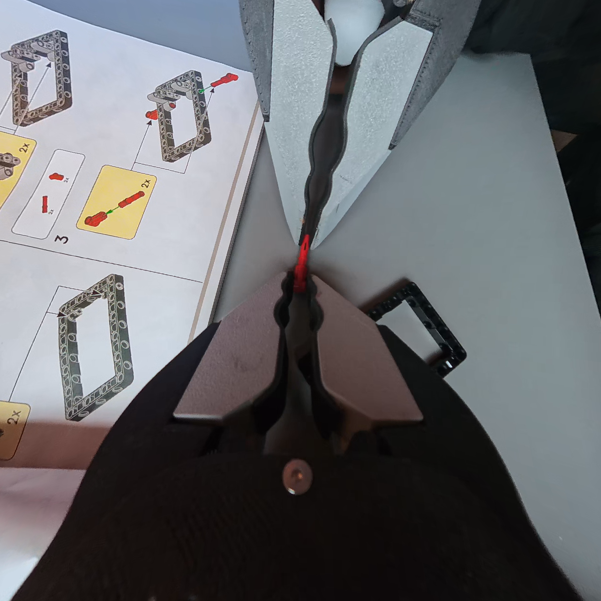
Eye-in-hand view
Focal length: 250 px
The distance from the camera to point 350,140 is 12 centimetres.
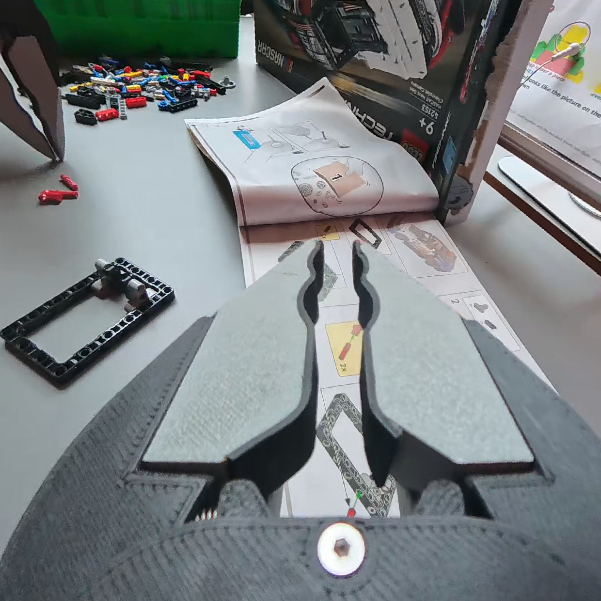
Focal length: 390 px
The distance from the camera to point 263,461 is 7 centimetres.
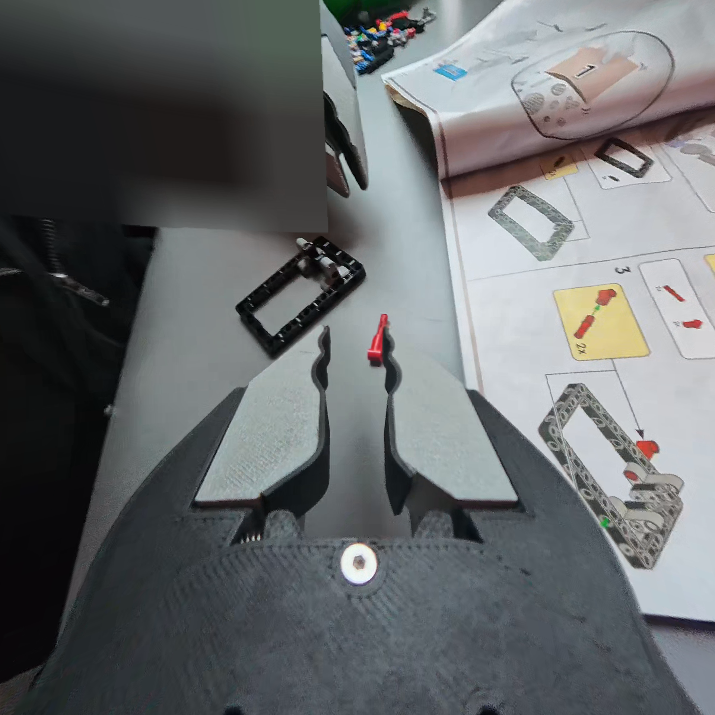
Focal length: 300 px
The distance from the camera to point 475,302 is 17 centimetres.
